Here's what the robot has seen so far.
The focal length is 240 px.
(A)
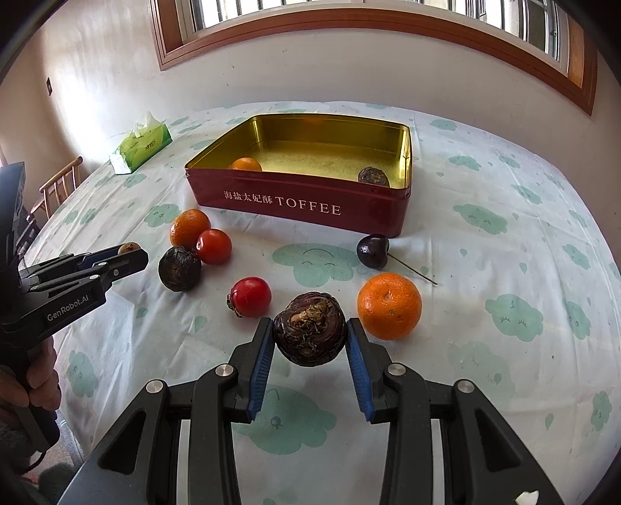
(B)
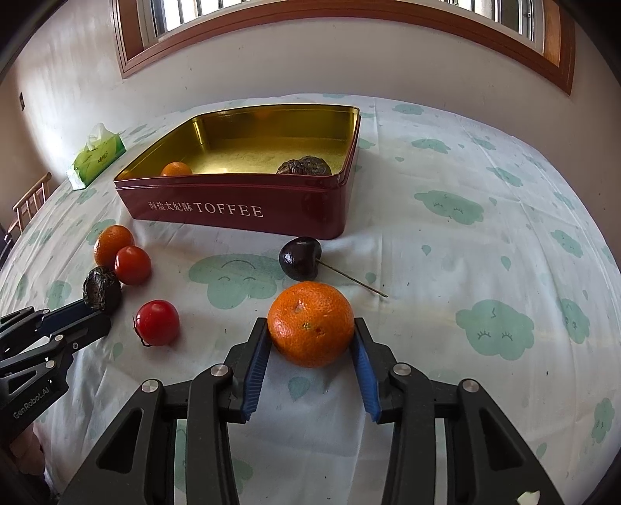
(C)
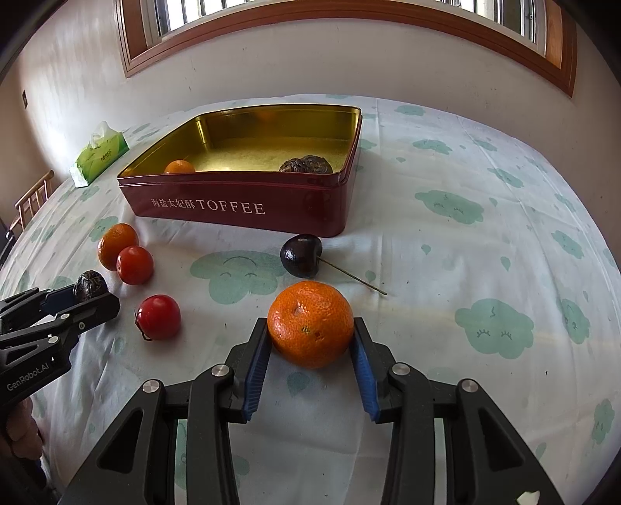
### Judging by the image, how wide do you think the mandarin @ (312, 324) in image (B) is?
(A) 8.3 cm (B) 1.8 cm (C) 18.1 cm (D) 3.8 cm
D

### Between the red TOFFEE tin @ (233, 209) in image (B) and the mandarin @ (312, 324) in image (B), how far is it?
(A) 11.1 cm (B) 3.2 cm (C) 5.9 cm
A

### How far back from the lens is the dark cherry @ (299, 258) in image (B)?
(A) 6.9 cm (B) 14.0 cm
B

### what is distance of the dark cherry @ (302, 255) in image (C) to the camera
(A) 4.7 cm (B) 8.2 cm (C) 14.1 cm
C

